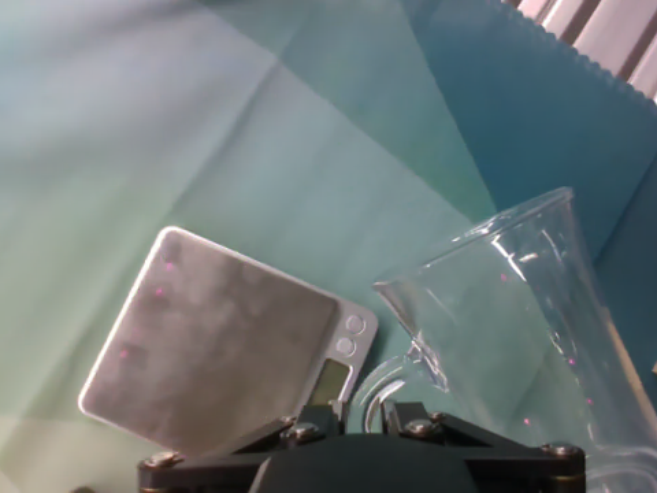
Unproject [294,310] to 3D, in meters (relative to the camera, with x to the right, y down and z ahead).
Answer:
(-0.017, 0.033, 0.324)

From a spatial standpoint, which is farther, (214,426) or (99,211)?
(99,211)

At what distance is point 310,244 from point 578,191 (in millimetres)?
156

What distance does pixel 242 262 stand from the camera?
0.328m

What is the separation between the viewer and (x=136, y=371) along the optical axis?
322 millimetres

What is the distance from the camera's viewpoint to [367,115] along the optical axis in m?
0.354

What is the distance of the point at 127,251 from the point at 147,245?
0.011m

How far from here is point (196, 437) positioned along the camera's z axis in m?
0.317

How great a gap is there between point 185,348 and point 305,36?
18.8 cm

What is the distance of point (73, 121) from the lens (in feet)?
1.175

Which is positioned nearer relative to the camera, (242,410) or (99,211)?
(242,410)

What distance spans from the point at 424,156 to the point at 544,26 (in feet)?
0.355

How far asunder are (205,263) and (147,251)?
3.9cm

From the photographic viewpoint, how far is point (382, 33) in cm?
36.0

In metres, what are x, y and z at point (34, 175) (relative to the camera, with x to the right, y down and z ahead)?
(-0.161, -0.039, 0.354)

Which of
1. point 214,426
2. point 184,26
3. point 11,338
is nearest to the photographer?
point 214,426

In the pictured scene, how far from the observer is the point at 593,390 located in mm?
272

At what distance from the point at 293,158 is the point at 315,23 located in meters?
0.081

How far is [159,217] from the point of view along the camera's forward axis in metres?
0.348

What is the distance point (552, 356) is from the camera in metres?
0.273

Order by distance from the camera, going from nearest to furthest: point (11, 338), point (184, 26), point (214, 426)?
point (214, 426)
point (11, 338)
point (184, 26)

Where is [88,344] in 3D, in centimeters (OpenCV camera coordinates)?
(-12.6, 5.2, 33.9)

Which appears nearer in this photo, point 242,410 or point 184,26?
point 242,410
